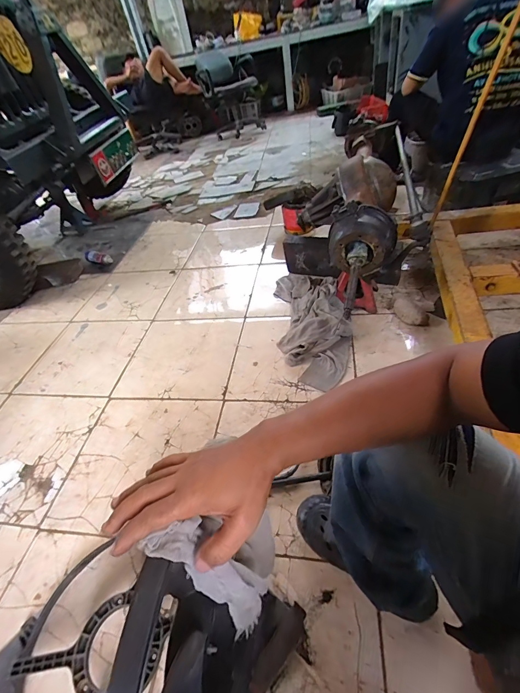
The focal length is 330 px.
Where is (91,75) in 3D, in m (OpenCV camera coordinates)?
(-0.738, -1.182, 1.437)

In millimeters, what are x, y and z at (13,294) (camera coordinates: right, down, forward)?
(-1093, -232, 1462)

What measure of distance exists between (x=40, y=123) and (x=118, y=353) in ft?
3.71

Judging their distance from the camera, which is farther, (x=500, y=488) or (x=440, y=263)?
(x=440, y=263)

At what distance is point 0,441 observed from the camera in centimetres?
102.3

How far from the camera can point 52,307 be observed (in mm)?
1520

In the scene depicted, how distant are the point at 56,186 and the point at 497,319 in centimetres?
175.8

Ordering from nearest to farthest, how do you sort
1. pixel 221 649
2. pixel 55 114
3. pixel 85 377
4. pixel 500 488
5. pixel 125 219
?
pixel 500 488 → pixel 221 649 → pixel 85 377 → pixel 55 114 → pixel 125 219

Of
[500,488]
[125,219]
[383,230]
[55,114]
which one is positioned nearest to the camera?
[500,488]

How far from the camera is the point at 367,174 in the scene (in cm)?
109.4

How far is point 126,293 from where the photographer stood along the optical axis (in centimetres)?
153.5

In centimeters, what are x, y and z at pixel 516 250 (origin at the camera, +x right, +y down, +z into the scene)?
(87.7, -32.7, 112.5)

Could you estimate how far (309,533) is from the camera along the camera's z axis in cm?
68.4

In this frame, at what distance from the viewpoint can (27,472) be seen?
94.4 cm

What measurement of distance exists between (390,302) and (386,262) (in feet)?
0.96

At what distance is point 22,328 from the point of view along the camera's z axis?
1.43 m

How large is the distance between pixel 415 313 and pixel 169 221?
62.26 inches

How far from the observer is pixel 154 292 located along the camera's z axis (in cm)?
151.8

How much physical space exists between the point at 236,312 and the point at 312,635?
100.5cm

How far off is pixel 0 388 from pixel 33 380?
0.375 ft

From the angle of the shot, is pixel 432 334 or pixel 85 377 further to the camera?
pixel 85 377

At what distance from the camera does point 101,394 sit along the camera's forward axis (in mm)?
1113

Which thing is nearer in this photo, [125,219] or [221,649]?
[221,649]
